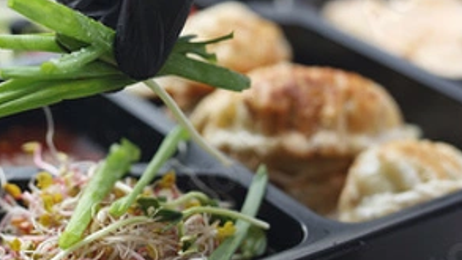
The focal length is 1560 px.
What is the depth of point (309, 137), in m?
0.613
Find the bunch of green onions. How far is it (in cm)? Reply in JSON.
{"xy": [74, 65], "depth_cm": 52.5}
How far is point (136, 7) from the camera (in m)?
0.521
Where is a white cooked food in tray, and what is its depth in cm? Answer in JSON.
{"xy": [426, 26], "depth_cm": 76.0}
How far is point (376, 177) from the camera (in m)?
0.590
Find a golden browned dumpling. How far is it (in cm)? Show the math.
Location: (301, 126)
Opposite edges: (193, 122), (415, 130)
Span in pixels = √((415 − 193)² + (130 − 122)²) = 222 px
Actual span ≈ 8.8 cm
Depth = focal length × actual span / span in pixels = 1560 × 8.8 / 222 = 61.8 cm
